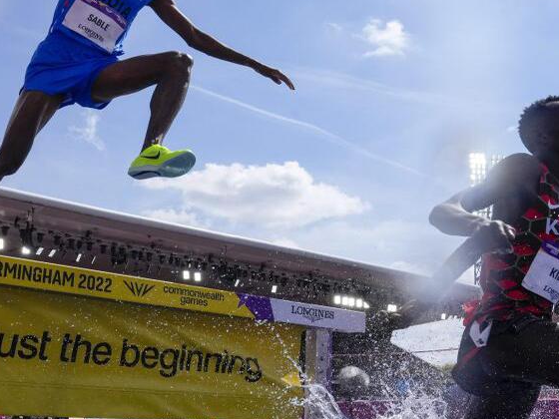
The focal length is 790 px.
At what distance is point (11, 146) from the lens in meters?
3.61

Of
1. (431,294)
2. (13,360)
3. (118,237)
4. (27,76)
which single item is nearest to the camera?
(431,294)

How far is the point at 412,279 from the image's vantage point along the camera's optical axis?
307cm

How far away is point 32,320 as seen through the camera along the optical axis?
18.0 ft

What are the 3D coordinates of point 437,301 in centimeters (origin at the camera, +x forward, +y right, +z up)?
(296, 57, -34)

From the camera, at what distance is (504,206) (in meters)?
3.21

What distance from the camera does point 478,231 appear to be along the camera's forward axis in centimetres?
280

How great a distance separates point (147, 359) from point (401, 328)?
151 inches

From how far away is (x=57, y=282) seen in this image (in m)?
5.54

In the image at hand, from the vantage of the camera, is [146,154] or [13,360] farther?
[13,360]

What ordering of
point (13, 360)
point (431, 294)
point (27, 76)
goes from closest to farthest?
point (431, 294), point (27, 76), point (13, 360)

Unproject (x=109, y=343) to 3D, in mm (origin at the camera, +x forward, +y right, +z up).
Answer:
(5906, -1292, -1018)

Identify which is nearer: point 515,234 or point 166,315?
point 515,234

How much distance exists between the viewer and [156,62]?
3.50 m

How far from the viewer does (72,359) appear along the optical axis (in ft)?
18.6

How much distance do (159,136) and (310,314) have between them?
3.77 m

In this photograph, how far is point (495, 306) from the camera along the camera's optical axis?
3163 millimetres

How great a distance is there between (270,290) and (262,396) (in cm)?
2025

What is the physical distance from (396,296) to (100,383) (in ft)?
74.4

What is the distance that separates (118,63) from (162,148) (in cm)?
50

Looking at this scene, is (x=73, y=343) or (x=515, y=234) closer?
(x=515, y=234)

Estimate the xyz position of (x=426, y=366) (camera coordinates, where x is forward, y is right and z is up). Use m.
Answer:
(32.39, 5.86, -6.30)

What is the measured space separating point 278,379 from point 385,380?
21.5 metres
